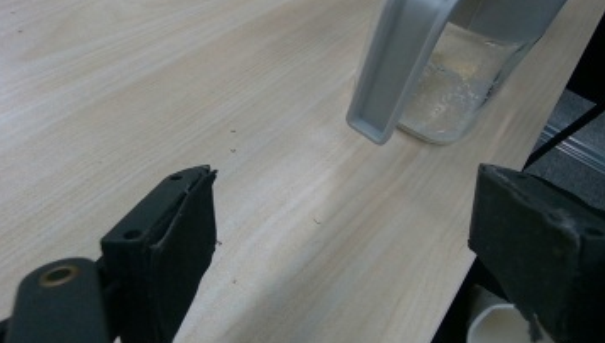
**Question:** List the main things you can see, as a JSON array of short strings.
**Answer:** ["clear container with a grey handle", "light wood-grain surface", "black gripper fingers", "small brown specks", "white rounded object at the lower right"]

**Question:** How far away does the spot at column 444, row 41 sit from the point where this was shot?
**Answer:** Roughly 154 millimetres.

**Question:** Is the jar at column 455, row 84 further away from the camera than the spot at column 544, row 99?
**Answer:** No.

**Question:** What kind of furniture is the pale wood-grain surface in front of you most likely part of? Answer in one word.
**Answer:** Table

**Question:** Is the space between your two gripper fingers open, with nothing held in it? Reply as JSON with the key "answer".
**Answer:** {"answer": "yes"}

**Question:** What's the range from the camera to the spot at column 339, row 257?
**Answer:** Looks like 157 millimetres.

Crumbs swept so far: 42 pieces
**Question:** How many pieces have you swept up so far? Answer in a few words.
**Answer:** 42 pieces

